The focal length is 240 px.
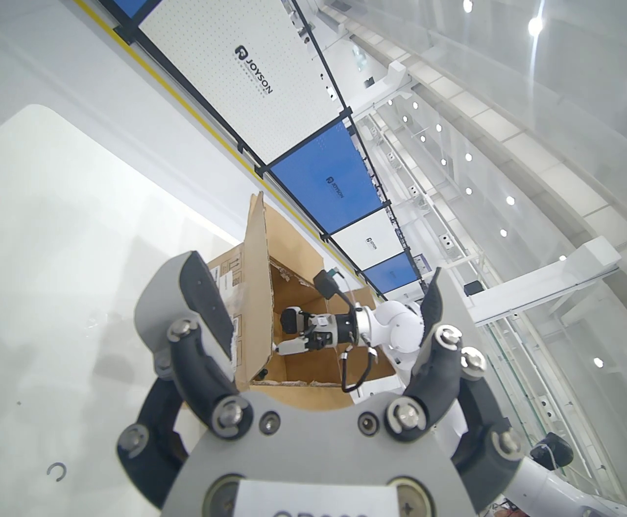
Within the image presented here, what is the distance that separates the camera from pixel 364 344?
17.45 inches

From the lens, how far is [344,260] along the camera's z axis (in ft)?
14.21

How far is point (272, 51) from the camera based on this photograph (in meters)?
1.83

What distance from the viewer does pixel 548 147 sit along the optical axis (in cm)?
395.3

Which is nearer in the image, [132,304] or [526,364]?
[132,304]

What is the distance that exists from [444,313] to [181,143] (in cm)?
210.8

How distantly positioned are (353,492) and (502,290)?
229.35 inches

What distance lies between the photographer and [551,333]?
5.35m

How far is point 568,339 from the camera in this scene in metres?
4.93

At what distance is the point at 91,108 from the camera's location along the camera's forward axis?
3.693 feet

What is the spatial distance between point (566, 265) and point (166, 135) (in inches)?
245.13

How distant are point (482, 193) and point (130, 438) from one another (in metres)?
7.24

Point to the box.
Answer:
[256, 303]

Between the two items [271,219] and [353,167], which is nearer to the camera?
[271,219]

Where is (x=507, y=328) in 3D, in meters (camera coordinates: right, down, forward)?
(5.135, 1.905, 6.133)

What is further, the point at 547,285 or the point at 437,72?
the point at 437,72

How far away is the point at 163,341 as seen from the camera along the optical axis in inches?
2.95

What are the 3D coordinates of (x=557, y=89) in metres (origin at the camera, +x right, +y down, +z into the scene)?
(3.825, -2.724, 3.267)
